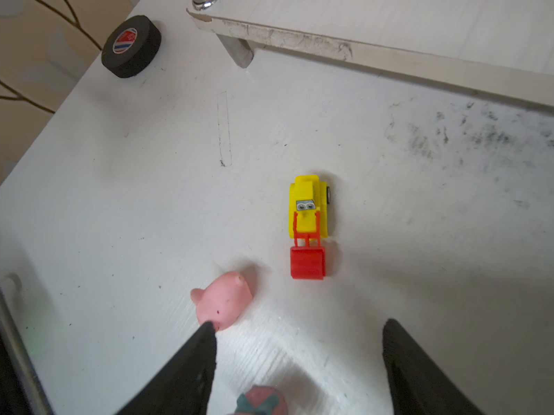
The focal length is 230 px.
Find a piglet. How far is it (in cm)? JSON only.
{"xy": [220, 301], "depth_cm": 16.9}
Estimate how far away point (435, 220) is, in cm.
16.6
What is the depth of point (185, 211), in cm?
23.6
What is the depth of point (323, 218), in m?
0.17
